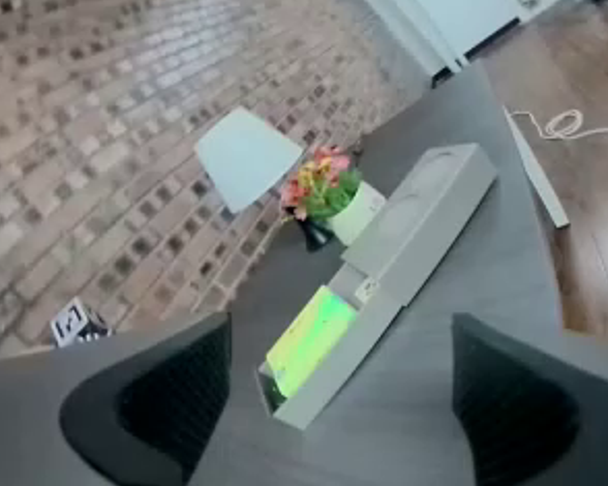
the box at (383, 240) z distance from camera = 41.7 cm
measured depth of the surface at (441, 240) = 38.7 cm
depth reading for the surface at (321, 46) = 174.2 cm
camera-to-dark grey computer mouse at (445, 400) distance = no dark grey computer mouse visible
